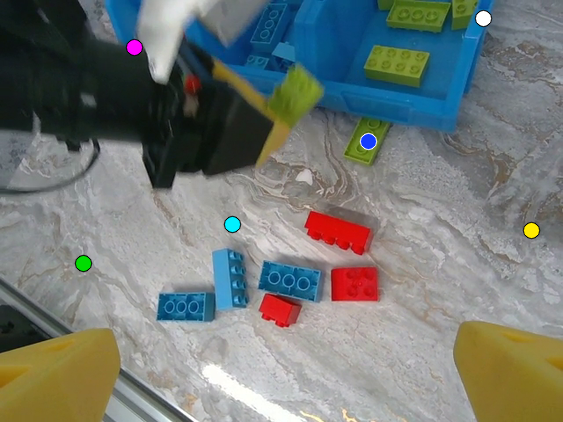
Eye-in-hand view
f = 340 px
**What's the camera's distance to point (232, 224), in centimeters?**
41.8 cm

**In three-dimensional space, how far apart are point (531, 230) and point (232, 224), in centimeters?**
30.6 cm

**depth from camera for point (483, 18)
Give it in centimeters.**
26.1 cm

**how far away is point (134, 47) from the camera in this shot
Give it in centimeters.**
18.6 cm

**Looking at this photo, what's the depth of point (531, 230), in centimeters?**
30.7 cm

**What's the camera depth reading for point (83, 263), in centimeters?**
48.5 cm

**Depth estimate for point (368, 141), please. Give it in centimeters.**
37.4 cm

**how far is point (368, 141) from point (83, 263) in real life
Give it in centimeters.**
42.1 cm

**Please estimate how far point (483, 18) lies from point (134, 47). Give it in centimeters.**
25.4 cm

